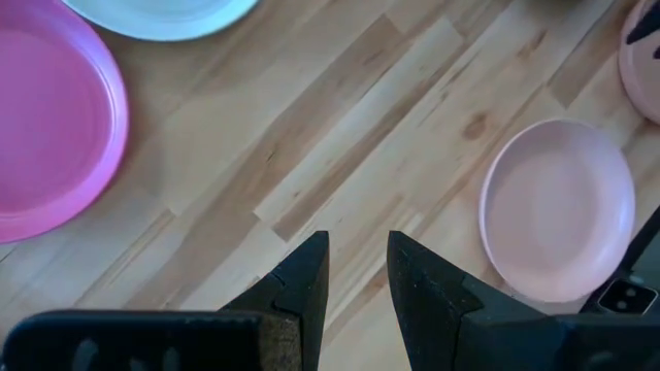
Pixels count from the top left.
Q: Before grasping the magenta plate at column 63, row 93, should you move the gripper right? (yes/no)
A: no
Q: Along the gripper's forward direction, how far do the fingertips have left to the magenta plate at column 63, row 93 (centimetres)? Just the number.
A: 18.2
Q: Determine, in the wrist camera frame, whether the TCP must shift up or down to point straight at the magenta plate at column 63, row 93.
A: up
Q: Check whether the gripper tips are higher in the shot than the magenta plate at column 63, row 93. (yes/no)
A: no
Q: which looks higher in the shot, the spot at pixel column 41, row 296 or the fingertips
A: the fingertips
